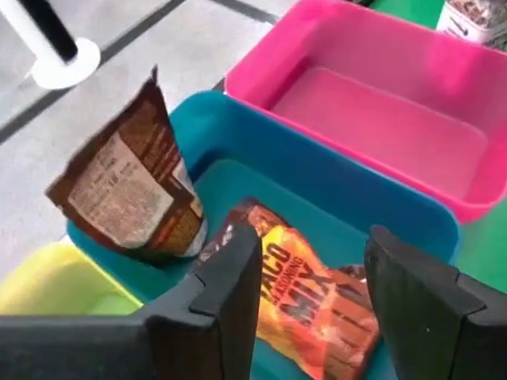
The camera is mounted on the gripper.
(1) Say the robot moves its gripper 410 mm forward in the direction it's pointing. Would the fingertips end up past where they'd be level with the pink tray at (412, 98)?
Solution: Yes.
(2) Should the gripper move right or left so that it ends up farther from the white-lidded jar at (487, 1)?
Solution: left
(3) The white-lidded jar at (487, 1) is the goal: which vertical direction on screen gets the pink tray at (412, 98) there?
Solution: up
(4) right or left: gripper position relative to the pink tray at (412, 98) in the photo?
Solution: left
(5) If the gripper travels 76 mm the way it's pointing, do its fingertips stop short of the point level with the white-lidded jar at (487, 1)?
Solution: Yes.
